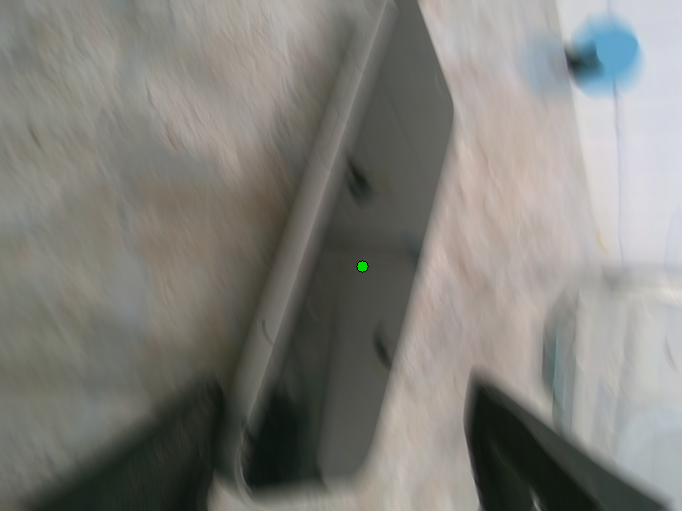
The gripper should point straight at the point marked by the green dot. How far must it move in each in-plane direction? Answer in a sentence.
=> The move is 0.5 centimetres right and 1.4 centimetres up.
